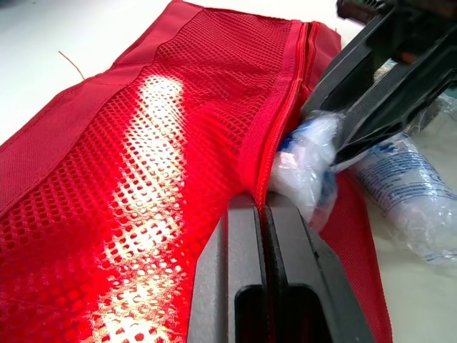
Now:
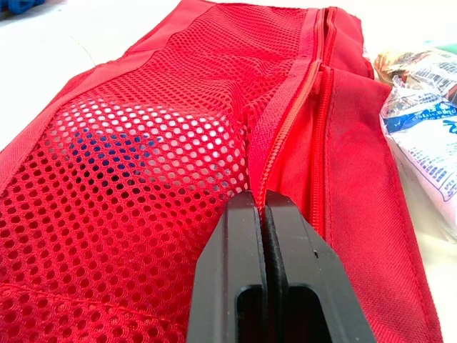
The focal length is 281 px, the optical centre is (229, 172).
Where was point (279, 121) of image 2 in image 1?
[267, 137]
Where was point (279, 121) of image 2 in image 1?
[267, 138]
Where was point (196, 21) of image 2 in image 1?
[183, 29]
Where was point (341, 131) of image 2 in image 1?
hidden
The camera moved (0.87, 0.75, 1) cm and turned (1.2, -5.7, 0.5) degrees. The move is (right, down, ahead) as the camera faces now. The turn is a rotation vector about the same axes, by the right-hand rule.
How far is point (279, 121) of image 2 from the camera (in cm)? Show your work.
Same point in image 1: (267, 137)
Lens distortion: small
Without the rotation = (267, 137) rotated by (-1.2, 5.7, -0.5) degrees = (296, 142)
Parallax in y = 142 - 121 = 21 px
Pixels from centre = 142 - 172 = -30 px
Depth = (focal length × move down - pixels from centre × move ahead) / parallax = (281 × 0.75 - (-30) × 1) / 21 = (210.75 - (-30)) / 21 = 240.75 / 21 = 11.5 cm
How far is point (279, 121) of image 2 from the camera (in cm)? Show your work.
Same point in image 1: (267, 138)
Lens distortion: small
Without the rotation = (267, 138) rotated by (-1.2, 5.7, -0.5) degrees = (296, 143)
Parallax in y = 143 - 121 = 22 px
Pixels from centre = 143 - 172 = -29 px
Depth = (focal length × move down - pixels from centre × move ahead) / parallax = (281 × 0.75 - (-29) × 1) / 22 = (210.75 - (-29)) / 22 = 239.75 / 22 = 10.9 cm
